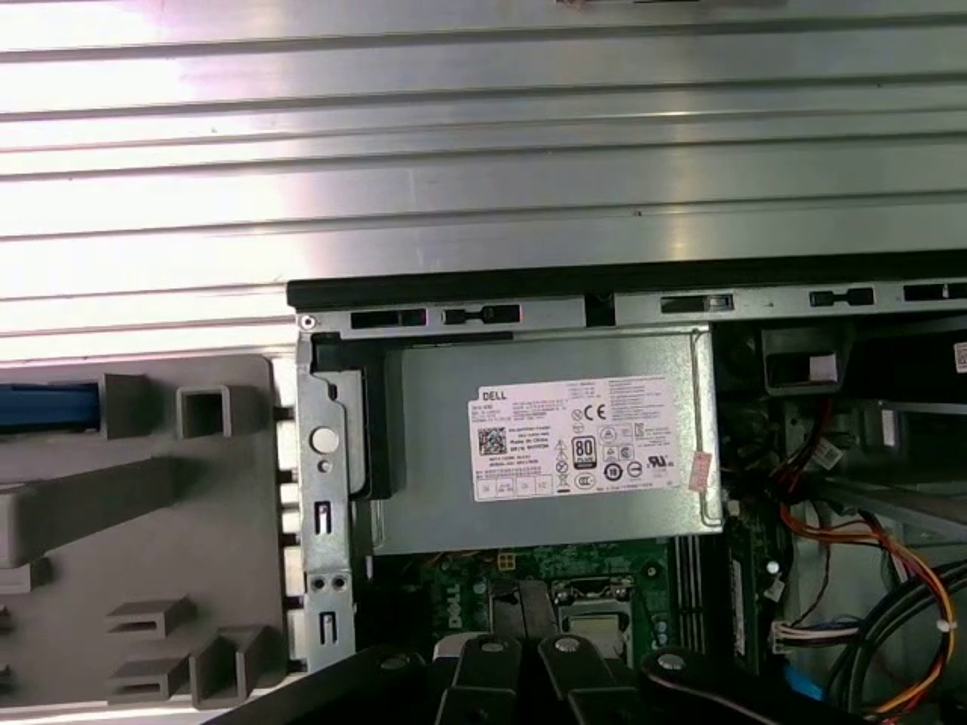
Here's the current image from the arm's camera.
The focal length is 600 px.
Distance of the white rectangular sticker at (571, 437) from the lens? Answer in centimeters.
about 22.3 cm
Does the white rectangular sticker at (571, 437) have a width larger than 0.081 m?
no
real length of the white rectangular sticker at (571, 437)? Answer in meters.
about 0.076 m
